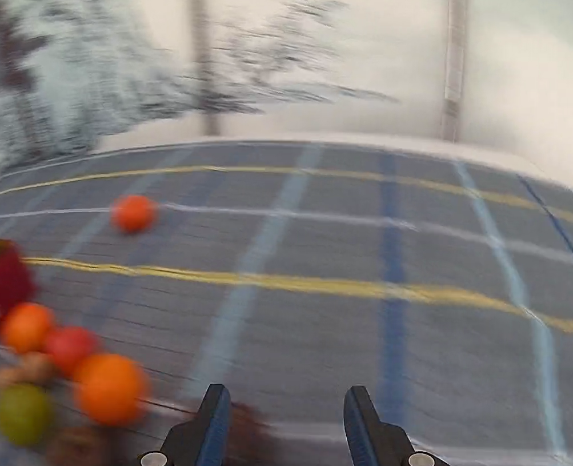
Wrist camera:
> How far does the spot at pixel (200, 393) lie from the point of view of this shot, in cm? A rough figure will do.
Approximately 17 cm.
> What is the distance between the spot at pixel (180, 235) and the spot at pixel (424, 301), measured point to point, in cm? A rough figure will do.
About 22 cm apart.
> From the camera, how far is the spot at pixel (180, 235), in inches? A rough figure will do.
The spot at pixel (180, 235) sits about 12 in away.
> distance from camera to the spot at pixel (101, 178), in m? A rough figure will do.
I'd say 0.49 m.
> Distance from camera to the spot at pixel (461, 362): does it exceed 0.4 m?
no
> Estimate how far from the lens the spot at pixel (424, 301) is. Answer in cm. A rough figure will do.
The camera is 22 cm from the spot at pixel (424, 301).
